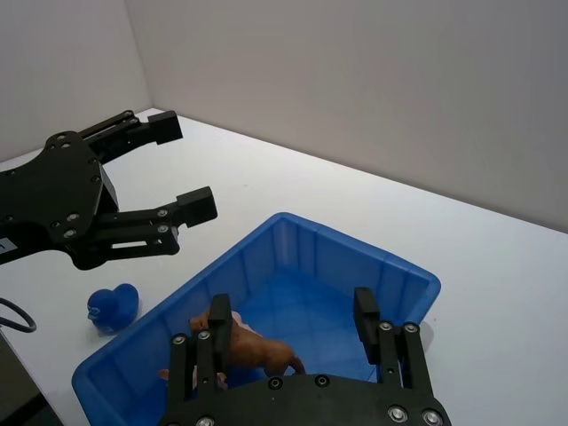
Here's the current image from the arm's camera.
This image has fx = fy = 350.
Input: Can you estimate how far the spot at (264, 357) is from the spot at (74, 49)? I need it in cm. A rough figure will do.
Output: 72 cm
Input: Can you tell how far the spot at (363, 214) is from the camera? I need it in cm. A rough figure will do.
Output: 48 cm
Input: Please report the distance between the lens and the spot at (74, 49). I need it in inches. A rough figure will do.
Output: 27 in
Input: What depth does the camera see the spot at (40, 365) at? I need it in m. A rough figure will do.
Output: 0.32 m
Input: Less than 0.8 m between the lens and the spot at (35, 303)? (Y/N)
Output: Y
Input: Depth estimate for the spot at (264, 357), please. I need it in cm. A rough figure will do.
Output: 27 cm
